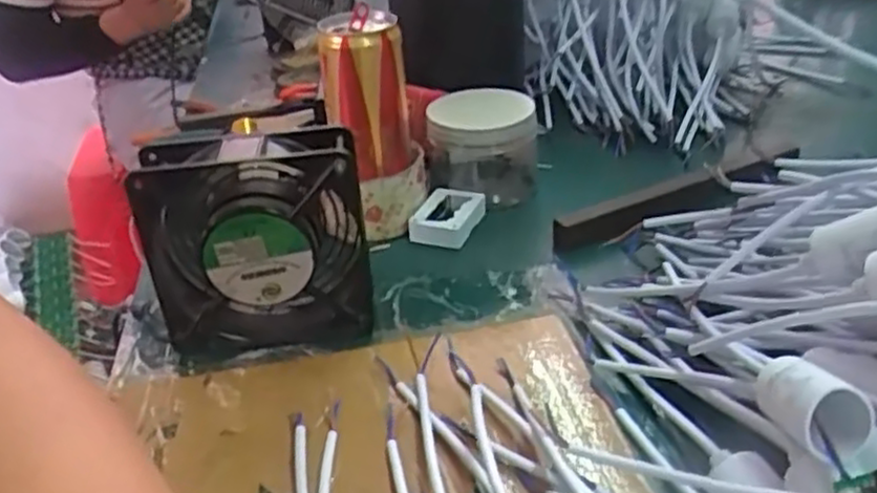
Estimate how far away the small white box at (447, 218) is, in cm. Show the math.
Edges: (409, 219), (482, 219)
True size ≈ 5.4 cm
Size in the image = 482 - 409 = 73 px
Focal length ≈ 770 px
Distance = focal length * true size / size in the image = 770 * 5.4 / 73 = 57.0 cm
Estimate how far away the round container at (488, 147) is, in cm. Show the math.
Edges: (490, 88), (490, 205)
True size ≈ 9.4 cm
Size in the image = 205 - 88 = 117 px
Distance = focal length * true size / size in the image = 770 * 9.4 / 117 = 61.9 cm
